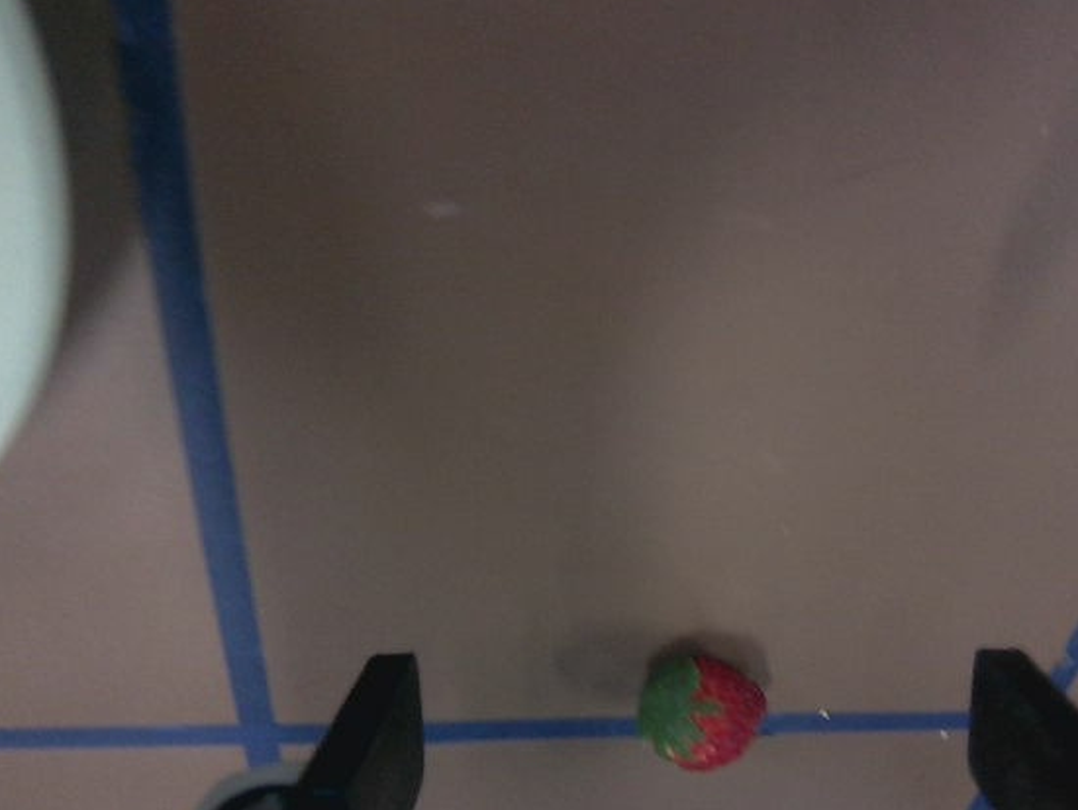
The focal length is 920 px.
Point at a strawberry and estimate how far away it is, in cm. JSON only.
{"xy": [700, 712], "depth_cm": 23.9}
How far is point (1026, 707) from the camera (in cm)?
12.3
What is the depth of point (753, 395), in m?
0.21
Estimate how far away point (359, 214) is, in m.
0.17
